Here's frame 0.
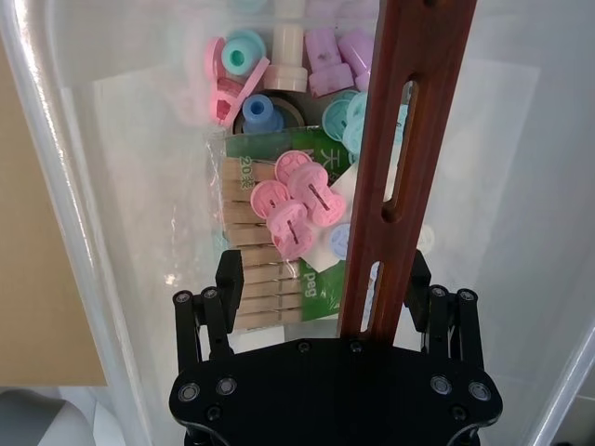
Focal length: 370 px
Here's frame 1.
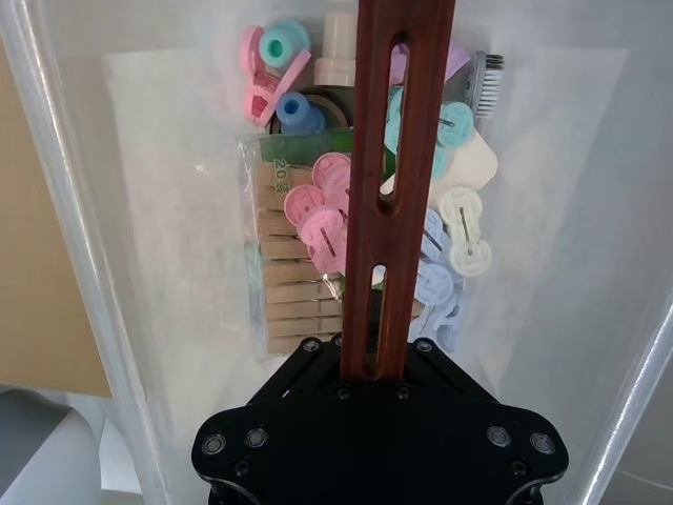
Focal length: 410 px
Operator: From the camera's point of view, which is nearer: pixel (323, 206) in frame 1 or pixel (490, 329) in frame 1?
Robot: pixel (323, 206) in frame 1
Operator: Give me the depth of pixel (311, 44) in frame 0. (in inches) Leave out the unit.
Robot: 8.2
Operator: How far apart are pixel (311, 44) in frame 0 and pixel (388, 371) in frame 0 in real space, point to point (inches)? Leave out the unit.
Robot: 7.0
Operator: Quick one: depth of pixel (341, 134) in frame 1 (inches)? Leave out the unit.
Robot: 10.0
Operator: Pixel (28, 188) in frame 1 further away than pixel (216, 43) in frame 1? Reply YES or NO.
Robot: YES.
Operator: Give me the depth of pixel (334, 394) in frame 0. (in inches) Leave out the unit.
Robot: 4.2
